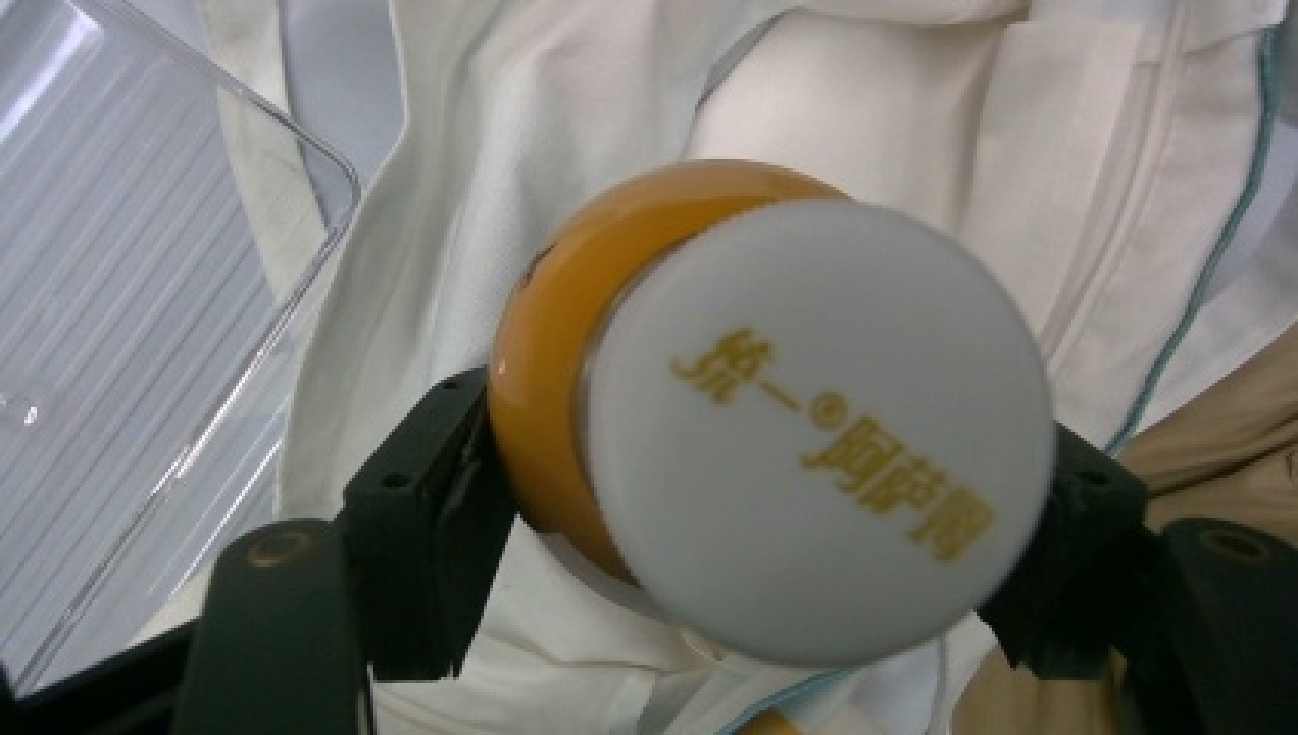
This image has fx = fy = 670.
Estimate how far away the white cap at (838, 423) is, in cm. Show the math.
Physical size ≈ 3.8 cm
Opposite edges: (613, 536), (1026, 330)
Apparent size = √((1026 − 613)² + (536 − 330)²) = 462 px
Depth = focal length × physical size ÷ apparent size = 670 × 3.8 ÷ 462 = 5.5 cm
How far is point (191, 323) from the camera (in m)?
0.22
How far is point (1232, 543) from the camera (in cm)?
6.8
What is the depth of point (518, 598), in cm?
19.1
